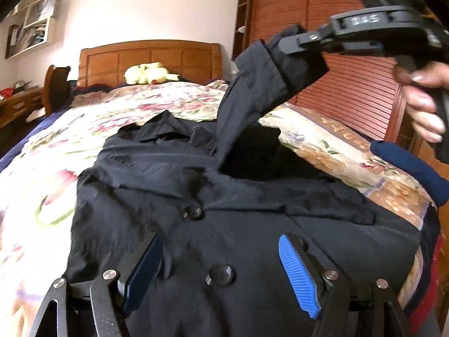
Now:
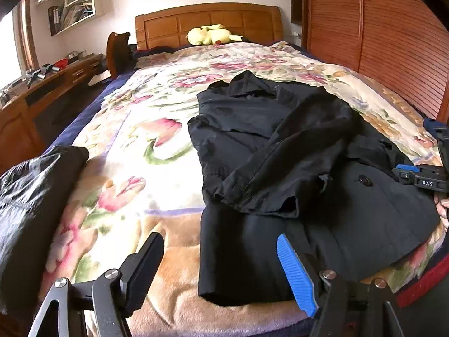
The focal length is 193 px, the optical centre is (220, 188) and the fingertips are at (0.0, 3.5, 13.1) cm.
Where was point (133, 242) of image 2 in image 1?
[3, 321]
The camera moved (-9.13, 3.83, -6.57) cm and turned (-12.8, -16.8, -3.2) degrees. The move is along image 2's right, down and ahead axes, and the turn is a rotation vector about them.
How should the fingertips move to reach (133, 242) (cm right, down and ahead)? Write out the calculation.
In image 1: (3, 321)
Lens distortion: too large to triangulate
Depth by eye ≈ 19.5 cm
Right of the camera ≈ -9.7 cm
Down from the camera ≈ 6.0 cm
From the fingertips = (right, down, depth) - fingertips = (-9.7, 6.0, 19.5) - (0.0, 3.5, 13.1) = (-9.7, 2.5, 6.4) cm
If I closed now, would that point be between the fingertips? no
